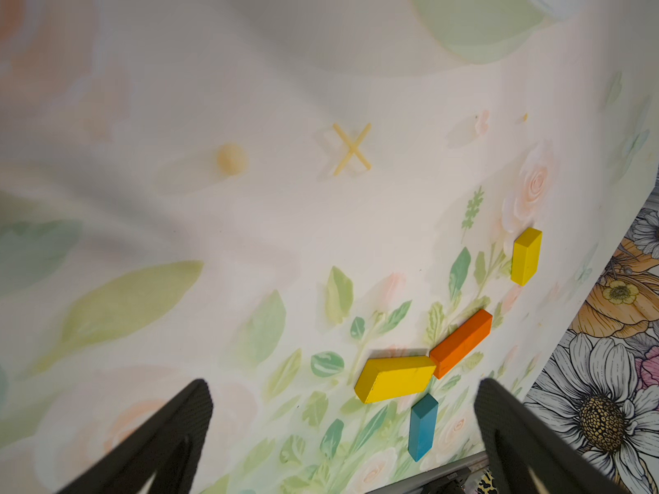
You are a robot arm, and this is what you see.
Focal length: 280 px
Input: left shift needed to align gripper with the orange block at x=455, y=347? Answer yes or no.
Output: No
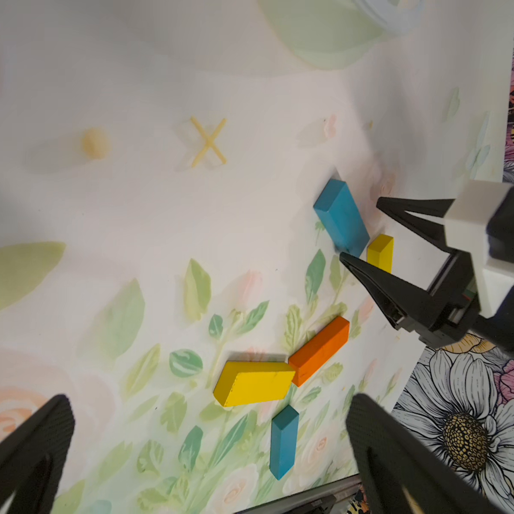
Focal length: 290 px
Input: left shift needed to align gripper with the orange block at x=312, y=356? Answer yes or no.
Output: No
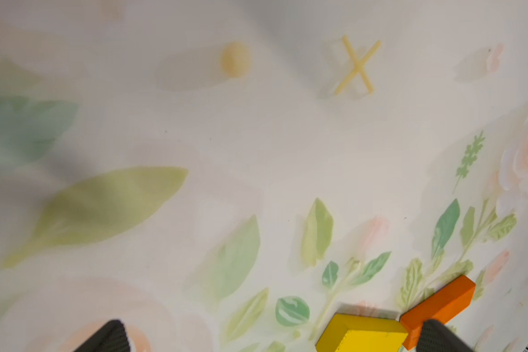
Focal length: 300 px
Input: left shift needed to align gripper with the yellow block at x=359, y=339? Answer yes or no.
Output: No
